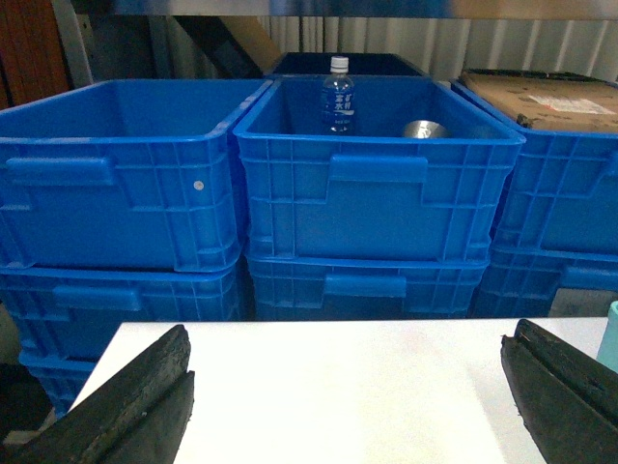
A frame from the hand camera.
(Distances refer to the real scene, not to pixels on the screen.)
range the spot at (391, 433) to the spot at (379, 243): 21.9 cm
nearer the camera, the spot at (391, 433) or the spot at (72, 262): The spot at (391, 433)
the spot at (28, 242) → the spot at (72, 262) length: 5.2 cm
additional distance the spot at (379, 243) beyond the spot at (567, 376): 40.6 cm
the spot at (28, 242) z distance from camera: 46.1 cm
